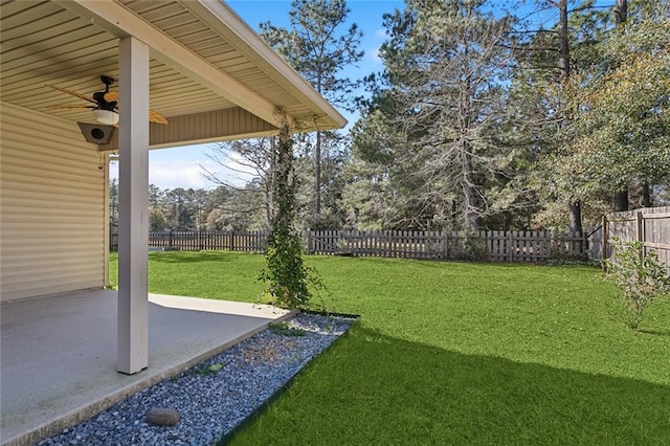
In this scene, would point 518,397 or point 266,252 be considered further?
point 266,252

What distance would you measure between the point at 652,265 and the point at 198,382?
14.7 feet

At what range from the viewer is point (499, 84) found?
11719 mm

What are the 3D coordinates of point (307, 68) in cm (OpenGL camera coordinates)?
(-118, 658, -1535)

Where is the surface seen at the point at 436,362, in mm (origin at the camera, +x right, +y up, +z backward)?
(787, -1088, -2807)

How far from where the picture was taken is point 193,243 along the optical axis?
14.7 m

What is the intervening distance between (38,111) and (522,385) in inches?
230

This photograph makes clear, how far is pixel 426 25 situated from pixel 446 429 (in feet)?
42.2

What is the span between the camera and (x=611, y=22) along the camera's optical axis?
10703mm

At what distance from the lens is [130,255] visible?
219 centimetres

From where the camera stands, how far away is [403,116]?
497 inches

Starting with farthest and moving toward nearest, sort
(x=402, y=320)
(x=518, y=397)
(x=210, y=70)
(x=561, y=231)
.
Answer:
(x=561, y=231), (x=402, y=320), (x=210, y=70), (x=518, y=397)

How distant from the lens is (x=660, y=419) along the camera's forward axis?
202 centimetres

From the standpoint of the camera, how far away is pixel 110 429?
1807 millimetres

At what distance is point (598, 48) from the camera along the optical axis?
32.7 feet

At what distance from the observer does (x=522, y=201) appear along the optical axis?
12.1m

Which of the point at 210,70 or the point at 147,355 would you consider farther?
the point at 210,70

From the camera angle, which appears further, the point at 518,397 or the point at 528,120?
the point at 528,120

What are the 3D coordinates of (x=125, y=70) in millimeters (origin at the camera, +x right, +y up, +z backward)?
(-1270, 921, -2180)

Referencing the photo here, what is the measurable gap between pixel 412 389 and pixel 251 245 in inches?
447

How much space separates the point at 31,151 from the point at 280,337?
12.7ft

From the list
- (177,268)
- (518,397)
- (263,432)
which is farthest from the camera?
(177,268)

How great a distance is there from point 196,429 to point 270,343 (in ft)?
4.33
